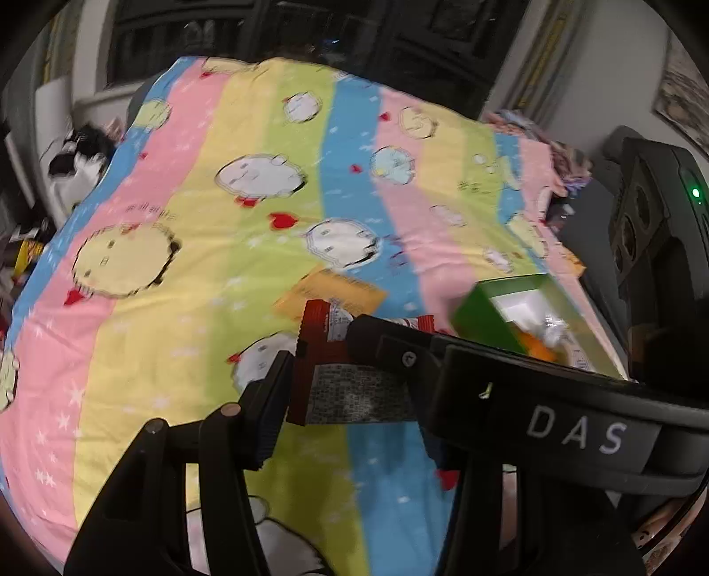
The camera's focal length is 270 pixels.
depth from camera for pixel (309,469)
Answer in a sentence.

It's about 17.1 cm away.

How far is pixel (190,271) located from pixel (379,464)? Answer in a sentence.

It comes to 27.1 cm.

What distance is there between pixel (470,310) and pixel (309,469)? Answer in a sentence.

I get 23.0 cm.

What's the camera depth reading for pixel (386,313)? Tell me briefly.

Maybe 30.6 cm.

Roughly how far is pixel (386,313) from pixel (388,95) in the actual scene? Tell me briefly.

Around 56.6 cm.

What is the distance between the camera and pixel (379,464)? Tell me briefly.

Close to 18.6 cm.

